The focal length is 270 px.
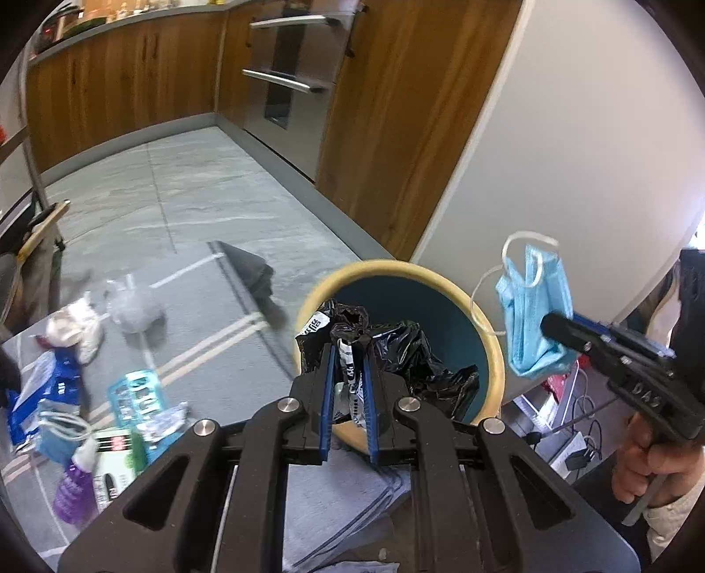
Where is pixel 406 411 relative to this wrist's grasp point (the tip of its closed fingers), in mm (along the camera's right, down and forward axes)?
(17, 0, -60)

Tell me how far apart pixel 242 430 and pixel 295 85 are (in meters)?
0.80

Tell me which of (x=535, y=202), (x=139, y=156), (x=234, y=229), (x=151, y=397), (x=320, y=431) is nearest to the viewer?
(x=320, y=431)

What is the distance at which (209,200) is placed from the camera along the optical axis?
0.80 m

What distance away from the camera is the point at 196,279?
319 millimetres

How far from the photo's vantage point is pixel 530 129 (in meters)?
0.23

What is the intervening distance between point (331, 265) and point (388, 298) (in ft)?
1.14

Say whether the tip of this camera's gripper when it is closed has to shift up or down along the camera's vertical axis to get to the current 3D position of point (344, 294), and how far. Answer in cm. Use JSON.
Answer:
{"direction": "up", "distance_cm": 2.8}

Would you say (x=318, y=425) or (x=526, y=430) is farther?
(x=526, y=430)

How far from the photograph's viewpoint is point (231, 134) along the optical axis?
3.749ft

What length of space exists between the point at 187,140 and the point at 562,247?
1590 mm

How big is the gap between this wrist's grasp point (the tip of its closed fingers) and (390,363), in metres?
0.02

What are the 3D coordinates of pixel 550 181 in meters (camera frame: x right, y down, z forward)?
(0.239, -0.129, 0.238)

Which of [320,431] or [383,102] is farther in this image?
[383,102]

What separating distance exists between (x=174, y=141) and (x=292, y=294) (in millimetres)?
1233

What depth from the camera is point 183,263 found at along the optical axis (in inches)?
12.98

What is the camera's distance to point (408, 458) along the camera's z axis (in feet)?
0.20

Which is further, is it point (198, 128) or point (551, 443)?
point (198, 128)

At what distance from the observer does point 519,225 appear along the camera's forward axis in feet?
0.96

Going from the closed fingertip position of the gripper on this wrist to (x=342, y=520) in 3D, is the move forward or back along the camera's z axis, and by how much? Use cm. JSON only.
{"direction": "forward", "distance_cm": 5.2}

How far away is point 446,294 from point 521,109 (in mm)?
278

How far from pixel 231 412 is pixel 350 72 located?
27.39 inches

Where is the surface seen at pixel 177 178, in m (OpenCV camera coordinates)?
(-0.683, -0.440, 0.855)

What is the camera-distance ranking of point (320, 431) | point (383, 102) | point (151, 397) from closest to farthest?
point (320, 431)
point (151, 397)
point (383, 102)

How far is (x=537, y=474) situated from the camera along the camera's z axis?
0.137ft

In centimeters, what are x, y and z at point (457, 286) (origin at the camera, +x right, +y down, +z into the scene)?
(17.2, -0.4, 40.7)

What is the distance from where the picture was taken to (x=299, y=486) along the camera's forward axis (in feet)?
0.65
